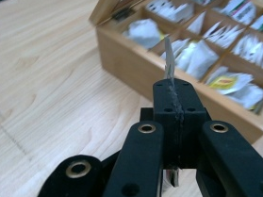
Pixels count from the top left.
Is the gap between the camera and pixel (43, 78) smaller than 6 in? no
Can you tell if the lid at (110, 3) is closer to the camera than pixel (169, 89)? no
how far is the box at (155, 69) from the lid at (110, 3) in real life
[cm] 8.5 cm
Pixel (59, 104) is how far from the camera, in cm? 28.6 cm
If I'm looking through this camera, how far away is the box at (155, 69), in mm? 234 mm
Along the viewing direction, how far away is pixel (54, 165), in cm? 23.8 cm
